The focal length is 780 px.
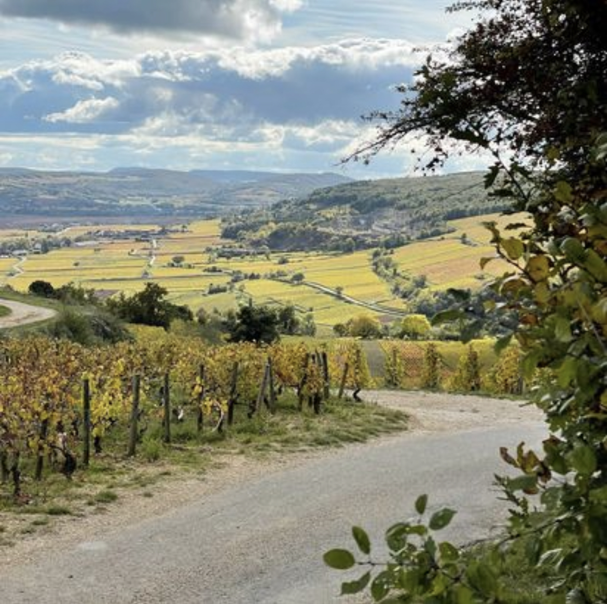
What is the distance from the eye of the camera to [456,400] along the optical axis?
3102cm

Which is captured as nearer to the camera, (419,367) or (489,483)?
(489,483)

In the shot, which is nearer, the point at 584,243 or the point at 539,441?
the point at 584,243

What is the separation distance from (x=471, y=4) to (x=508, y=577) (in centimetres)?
598

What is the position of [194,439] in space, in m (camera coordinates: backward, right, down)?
(-19.11, -2.68, 3.38)

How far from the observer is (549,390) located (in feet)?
6.81

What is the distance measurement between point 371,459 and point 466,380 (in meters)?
27.5

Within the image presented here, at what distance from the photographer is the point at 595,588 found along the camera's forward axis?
4.10 meters

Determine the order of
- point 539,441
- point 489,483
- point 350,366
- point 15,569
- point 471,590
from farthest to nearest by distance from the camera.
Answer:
point 350,366 > point 539,441 > point 489,483 > point 15,569 > point 471,590

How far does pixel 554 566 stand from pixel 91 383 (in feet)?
55.2

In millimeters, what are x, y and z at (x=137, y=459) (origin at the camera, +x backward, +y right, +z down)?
(-16875, -3605, 3408)

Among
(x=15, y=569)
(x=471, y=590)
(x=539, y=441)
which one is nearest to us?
(x=471, y=590)

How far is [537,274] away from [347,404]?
23893mm

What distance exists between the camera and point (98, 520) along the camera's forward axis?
41.4 ft

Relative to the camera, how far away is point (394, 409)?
85.6 ft

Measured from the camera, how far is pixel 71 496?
44.8 feet

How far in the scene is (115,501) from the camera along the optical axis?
44.9 ft

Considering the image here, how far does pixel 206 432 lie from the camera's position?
64.2 ft

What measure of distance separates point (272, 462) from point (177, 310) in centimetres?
4602

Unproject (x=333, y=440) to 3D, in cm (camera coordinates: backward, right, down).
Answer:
(-1975, 76, 352)

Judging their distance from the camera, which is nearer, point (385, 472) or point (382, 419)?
point (385, 472)

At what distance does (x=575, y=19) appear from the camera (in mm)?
4660

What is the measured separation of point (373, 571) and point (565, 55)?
6.33 m
